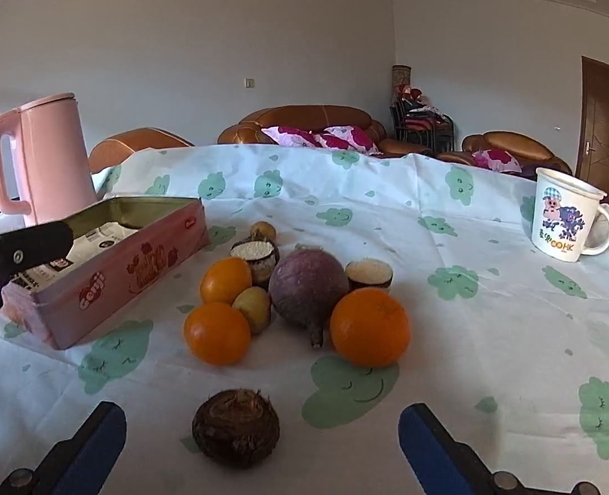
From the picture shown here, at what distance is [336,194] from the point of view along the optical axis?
494 millimetres

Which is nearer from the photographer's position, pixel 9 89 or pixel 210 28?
pixel 9 89

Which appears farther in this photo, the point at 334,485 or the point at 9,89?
the point at 9,89

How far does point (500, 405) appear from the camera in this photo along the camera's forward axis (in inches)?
5.95

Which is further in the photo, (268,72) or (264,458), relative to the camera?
(268,72)

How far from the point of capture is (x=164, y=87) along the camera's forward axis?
235.3 centimetres

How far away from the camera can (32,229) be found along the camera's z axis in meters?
0.113

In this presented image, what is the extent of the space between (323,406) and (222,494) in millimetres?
68

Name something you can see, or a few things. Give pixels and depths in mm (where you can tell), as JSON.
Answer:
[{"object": "purple round root", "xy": [307, 284], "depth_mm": 196}, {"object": "green-patterned cloth", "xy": [536, 370], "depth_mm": 176}, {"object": "white cartoon mug", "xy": [564, 222]}, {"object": "tin", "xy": [123, 281], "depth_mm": 239}, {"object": "brown rough root", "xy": [238, 434], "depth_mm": 120}]

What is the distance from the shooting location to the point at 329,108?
3392 millimetres

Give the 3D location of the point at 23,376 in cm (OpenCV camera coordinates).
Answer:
(-18.4, 7.7, 15.7)

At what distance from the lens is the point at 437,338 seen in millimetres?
207

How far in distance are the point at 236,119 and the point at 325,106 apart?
99.6 cm

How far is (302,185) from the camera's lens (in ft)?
1.663

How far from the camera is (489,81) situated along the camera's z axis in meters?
3.487

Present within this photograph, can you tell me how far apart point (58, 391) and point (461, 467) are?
20.8 cm

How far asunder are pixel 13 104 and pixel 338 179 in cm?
240.4

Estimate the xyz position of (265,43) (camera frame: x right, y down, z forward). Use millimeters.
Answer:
(-300, -1980, 2870)
